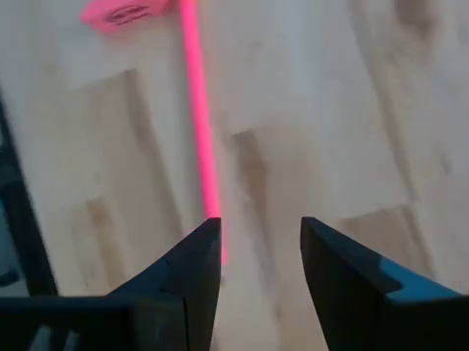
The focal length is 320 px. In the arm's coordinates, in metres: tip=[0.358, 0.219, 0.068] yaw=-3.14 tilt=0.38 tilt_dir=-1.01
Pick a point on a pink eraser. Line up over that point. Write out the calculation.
Pink eraser: pixel (124, 15)
Spot straight below the gripper: (280, 204)
Offset right in the picture ≈ -0.091 m
Offset up in the picture ≈ 0.110 m
Picture right, in the arm's axes = (cos(yaw), sin(yaw)) = (cos(-3.14), sin(-3.14)) = (-1.000, -0.002)
Picture up, in the arm's axes = (-sin(yaw), cos(yaw)) = (0.002, -1.000)
Move = offset right × picture right + offset up × picture up = -0.091 × (-1.000, -0.002) + 0.110 × (0.002, -1.000) = (0.091, -0.110) m
Target = tip + move = (0.358, 0.219) + (0.091, -0.110) = (0.449, 0.109) m
Distance to move = √(0.091² + (-0.110)²) = 0.143 m
Already lined up (within 0.02 m)? 0.143 ≥ 0.02, so no
